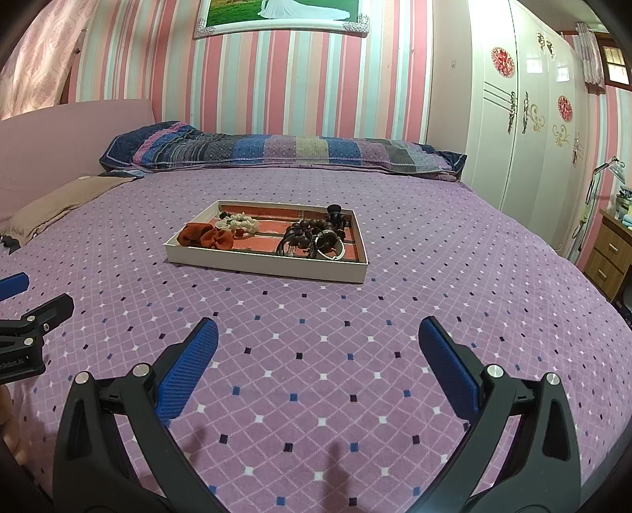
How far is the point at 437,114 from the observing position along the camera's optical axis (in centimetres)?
144.5

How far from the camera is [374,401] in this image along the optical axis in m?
0.189

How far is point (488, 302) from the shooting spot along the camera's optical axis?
31.3cm

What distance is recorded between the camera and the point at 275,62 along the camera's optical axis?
55.00 inches

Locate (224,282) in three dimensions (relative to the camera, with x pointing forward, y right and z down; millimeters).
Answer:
(334, -131, 46)

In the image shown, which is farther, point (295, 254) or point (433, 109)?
point (433, 109)

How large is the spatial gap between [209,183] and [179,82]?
143.1 centimetres

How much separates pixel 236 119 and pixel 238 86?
0.913ft

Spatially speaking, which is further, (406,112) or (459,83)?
(406,112)

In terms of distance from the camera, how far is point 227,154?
1131mm

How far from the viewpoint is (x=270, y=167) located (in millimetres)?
1131

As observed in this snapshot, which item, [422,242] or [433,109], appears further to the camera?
[433,109]

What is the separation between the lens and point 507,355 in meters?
0.214

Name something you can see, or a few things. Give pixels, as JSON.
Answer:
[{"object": "pale bangle", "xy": [336, 246]}]

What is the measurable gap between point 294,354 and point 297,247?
239mm

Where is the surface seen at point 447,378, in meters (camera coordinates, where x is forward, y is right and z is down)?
(0.071, 0.048, 0.046)

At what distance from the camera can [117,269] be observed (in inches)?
12.87

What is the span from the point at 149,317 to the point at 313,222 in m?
0.358
